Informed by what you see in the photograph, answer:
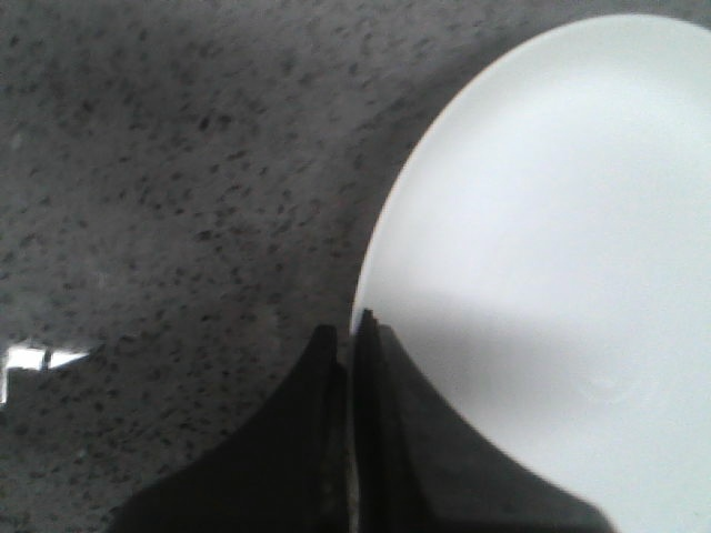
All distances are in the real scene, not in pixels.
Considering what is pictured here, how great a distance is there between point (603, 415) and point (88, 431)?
149 mm

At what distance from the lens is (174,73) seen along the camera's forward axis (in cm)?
14.1

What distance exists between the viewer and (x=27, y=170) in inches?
5.18

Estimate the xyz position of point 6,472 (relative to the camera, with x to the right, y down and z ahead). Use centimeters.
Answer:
(-8.2, 5.4, 12.9)

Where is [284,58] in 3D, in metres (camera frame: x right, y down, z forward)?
(-0.019, -0.050, 0.148)

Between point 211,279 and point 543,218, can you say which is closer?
point 211,279

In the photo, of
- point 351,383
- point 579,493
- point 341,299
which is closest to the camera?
point 351,383

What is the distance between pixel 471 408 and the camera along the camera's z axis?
16.0 centimetres

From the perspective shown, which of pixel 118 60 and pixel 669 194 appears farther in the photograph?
pixel 669 194

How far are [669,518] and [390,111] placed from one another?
159 millimetres

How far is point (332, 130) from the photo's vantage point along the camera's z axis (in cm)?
15.1

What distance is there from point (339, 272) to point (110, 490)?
0.078 meters

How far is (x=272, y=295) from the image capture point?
0.477 feet

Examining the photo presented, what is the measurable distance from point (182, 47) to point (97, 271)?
0.200 ft

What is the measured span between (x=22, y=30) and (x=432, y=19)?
0.350 feet

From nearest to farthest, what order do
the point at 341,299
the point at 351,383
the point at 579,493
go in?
the point at 351,383 → the point at 341,299 → the point at 579,493

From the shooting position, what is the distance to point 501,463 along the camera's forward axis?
0.231 feet

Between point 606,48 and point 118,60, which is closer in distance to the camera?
point 118,60

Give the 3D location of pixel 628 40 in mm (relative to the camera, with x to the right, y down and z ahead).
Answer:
(81, -60, 163)

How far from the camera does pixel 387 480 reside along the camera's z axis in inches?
2.83

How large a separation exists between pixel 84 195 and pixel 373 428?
0.303ft

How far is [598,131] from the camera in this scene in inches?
6.70

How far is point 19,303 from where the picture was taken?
130mm
